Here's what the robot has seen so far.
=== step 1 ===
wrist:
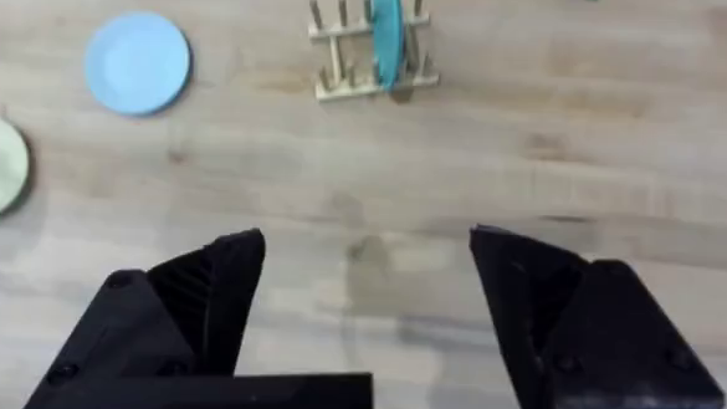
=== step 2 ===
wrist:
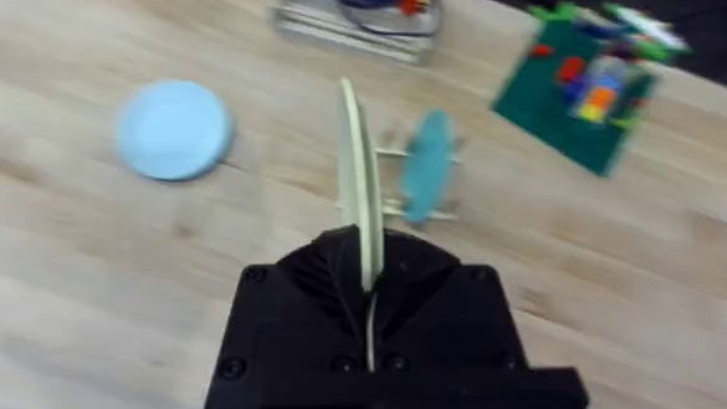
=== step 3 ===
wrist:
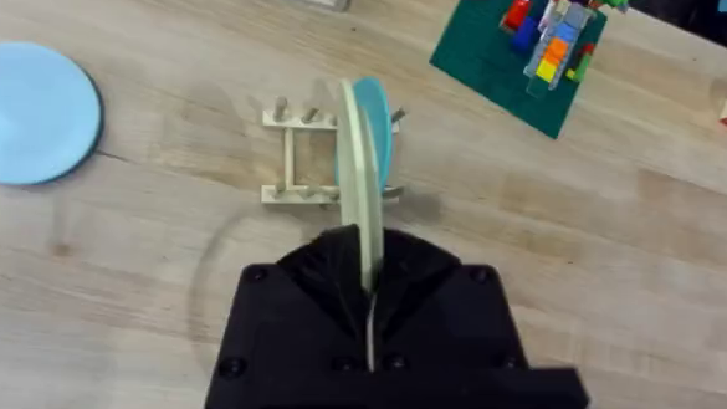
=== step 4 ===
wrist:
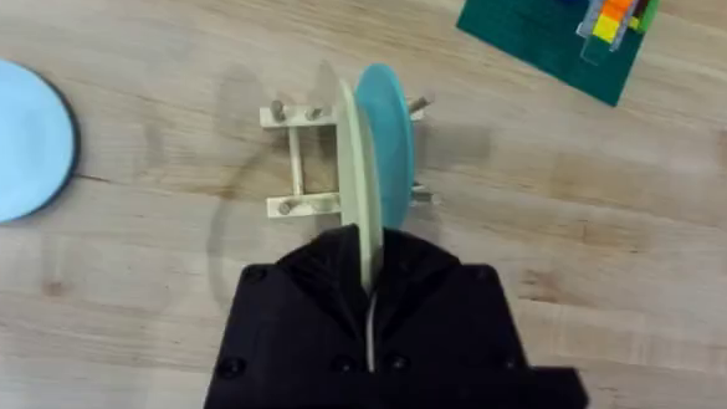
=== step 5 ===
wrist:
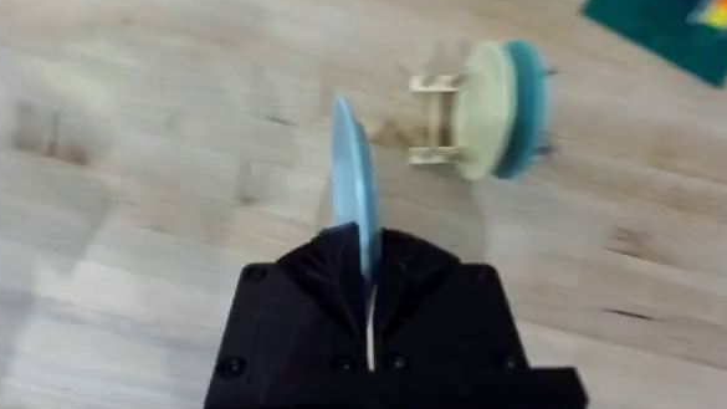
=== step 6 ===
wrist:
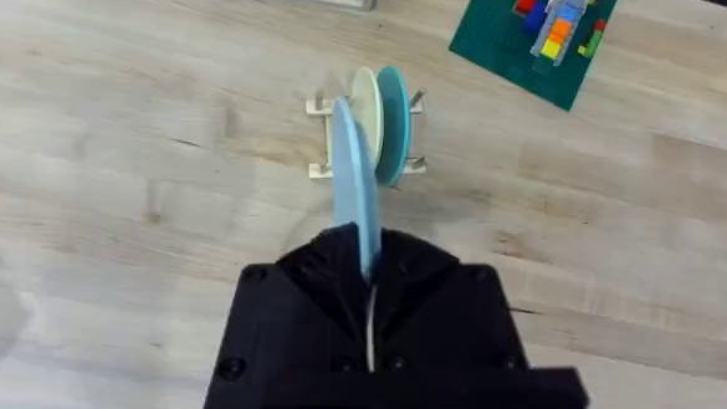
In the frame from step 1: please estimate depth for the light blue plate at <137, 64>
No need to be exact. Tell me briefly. Depth: 49cm.
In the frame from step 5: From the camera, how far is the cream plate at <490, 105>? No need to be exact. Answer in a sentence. That's 36cm.
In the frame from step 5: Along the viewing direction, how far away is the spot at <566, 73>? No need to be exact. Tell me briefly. About 44cm.
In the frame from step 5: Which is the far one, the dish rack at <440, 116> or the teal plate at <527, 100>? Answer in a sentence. It would be the dish rack.
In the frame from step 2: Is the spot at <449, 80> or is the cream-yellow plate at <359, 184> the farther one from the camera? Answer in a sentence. The spot at <449, 80> is further away.
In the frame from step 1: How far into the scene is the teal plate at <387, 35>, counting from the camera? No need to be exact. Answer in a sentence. It's about 38cm away.
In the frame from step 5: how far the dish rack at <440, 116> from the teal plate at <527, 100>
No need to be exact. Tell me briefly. Around 11cm.
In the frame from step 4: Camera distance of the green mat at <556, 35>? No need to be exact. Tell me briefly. 39cm or so.
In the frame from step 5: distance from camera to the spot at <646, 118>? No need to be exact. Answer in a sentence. I'd say 45cm.
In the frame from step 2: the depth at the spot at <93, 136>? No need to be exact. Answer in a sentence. The spot at <93, 136> sits about 49cm away.
